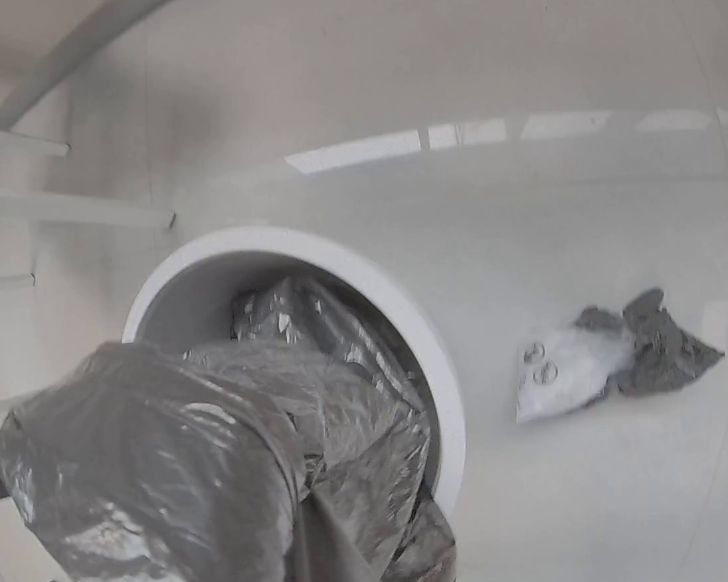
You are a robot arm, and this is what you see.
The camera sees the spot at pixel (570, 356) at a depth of 310 mm.
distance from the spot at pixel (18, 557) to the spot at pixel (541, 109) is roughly 2391 mm
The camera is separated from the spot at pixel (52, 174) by 532 mm.
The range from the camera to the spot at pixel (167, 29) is 442 mm.
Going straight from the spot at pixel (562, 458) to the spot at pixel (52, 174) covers 1036 mm.
